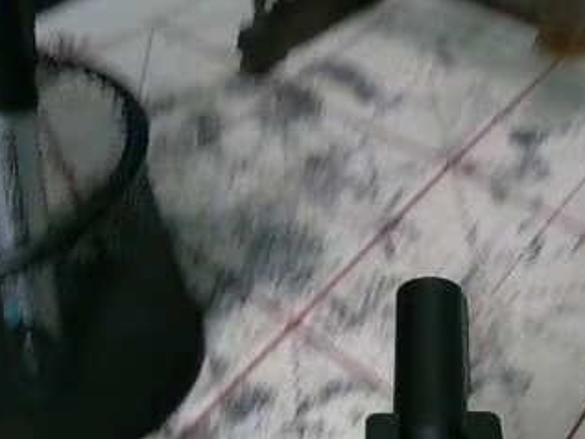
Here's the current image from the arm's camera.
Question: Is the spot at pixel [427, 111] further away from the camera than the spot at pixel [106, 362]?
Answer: yes

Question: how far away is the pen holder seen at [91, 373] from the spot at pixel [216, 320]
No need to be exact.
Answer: I'd say 0.05 m.

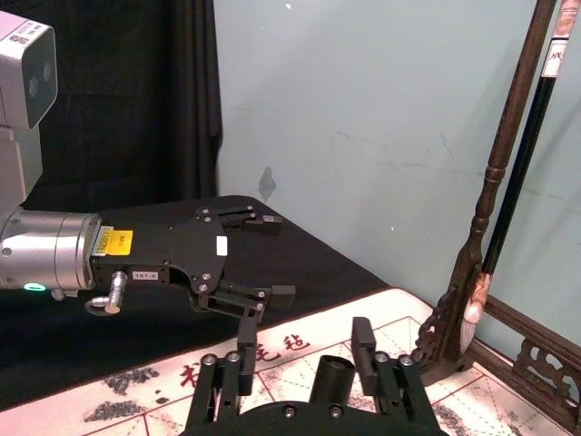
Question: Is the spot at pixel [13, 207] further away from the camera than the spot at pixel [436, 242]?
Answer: no

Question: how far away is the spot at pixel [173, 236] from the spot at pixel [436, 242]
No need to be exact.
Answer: I'd say 0.32 m.

